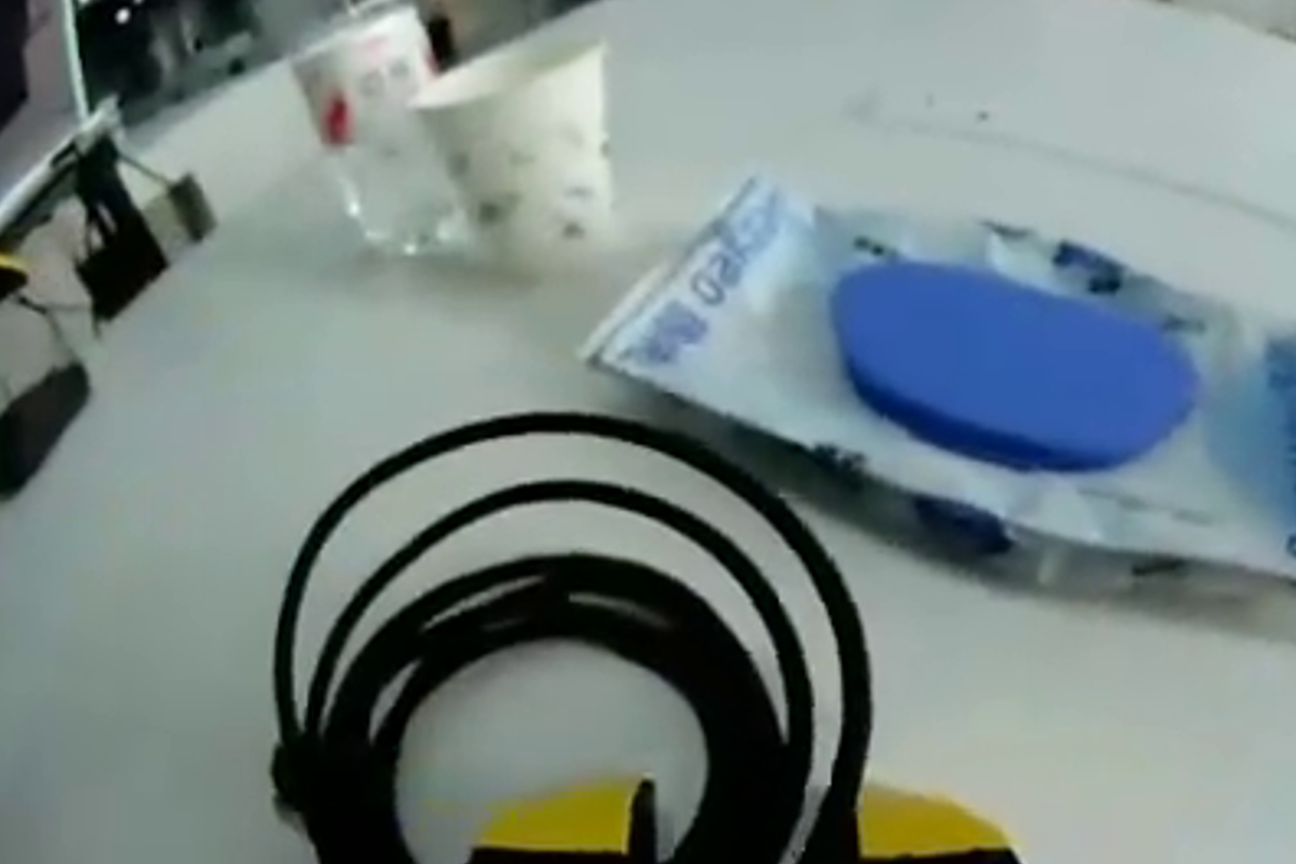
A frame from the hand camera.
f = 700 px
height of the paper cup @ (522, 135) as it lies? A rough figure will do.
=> About 77 millimetres.
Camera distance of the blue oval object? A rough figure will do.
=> About 172 millimetres.
